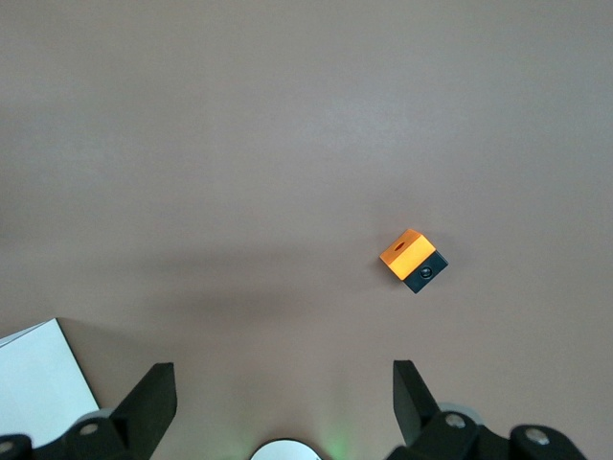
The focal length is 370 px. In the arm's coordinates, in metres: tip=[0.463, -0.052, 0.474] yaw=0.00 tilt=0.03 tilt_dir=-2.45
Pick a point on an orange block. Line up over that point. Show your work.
Orange block: pixel (407, 253)
Where the gripper would land: (305, 229)
Offset right in the image ≈ 0.159 m
Offset up in the image ≈ -0.031 m
Image right, in the arm's axes = (cos(yaw), sin(yaw)) = (cos(0.00), sin(0.00)) = (1.000, 0.000)
Image up, in the arm's axes = (-sin(yaw), cos(yaw)) = (0.000, 1.000)
Move = offset right × image right + offset up × image up = 0.159 × (1.000, 0.000) + (-0.031) × (0.000, 1.000) = (0.159, -0.031) m
Goal = tip + move = (0.463, -0.052) + (0.159, -0.031) = (0.622, -0.083) m
Length of the move = √(0.159² + (-0.031)²) = 0.162 m
Lined up before moving (within 0.02 m)? 0.162 ≥ 0.02, so no
